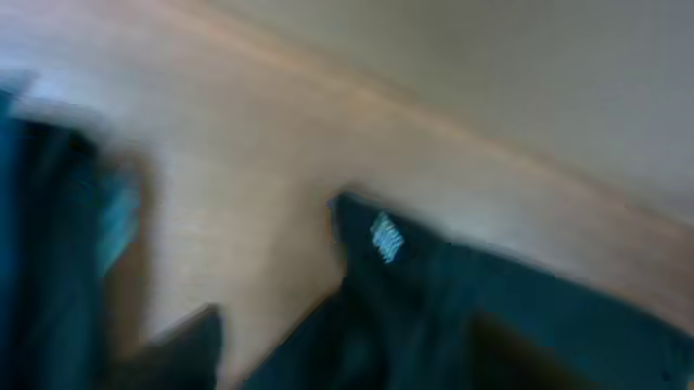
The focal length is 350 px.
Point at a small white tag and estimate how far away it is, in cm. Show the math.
Position in the image: (386, 235)
Edges: (374, 219), (396, 254)
Span in the image = sqrt((396 - 374)^2 + (254 - 219)^2) = 41 px
Physical span ≈ 3.7 cm
Distance from the camera = focal length * physical span / span in the image = 350 * 3.7 / 41 = 31.6 cm
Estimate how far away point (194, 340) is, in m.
0.078
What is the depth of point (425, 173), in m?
0.326
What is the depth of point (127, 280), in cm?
22.9
